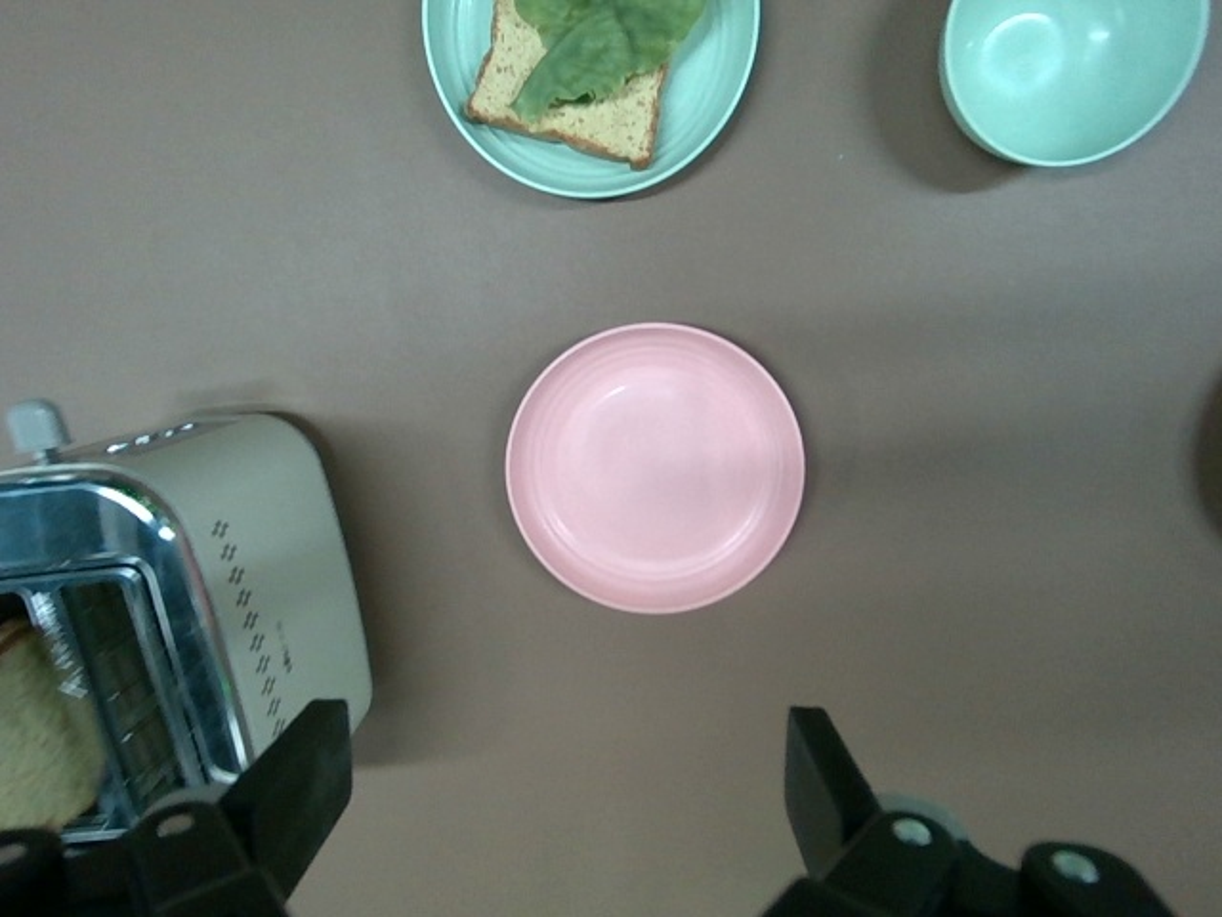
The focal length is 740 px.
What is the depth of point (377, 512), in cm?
53.4
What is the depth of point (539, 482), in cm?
51.1
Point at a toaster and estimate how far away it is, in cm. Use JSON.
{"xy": [170, 610], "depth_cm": 36.3}
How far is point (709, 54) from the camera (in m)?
0.44
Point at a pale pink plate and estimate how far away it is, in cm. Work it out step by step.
Pixel: (657, 469)
Endpoints: (551, 363), (760, 572)
Size in pixels = √((760 − 551)² + (572 − 363)²) = 296 px
Real size ≈ 20.0 cm
Depth = focal length × real size / size in pixels = 740 × 20.0 / 296 = 50.0 cm
